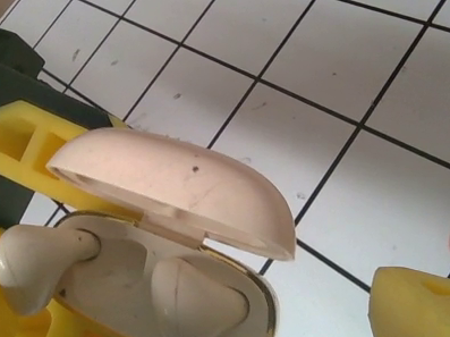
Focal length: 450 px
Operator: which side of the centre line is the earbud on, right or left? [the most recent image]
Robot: left
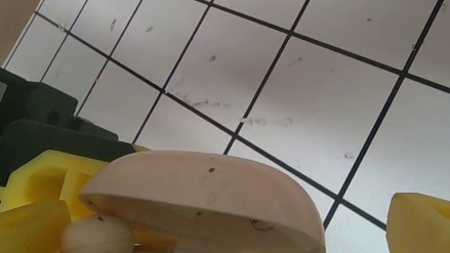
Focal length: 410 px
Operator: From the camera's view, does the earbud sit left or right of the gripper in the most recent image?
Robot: left
